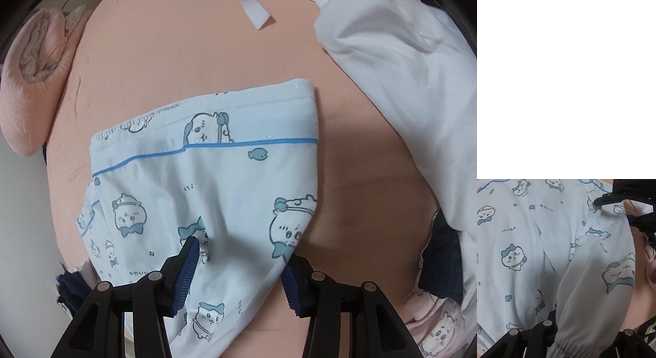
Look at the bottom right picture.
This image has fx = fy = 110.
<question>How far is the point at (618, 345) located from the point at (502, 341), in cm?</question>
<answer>7.9cm</answer>
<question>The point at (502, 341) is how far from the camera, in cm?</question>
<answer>5.1cm</answer>
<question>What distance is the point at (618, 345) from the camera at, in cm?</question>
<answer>5.7cm</answer>
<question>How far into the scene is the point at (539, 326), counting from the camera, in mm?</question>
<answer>72mm</answer>
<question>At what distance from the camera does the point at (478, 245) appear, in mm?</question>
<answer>99mm</answer>
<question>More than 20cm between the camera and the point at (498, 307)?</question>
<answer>No</answer>
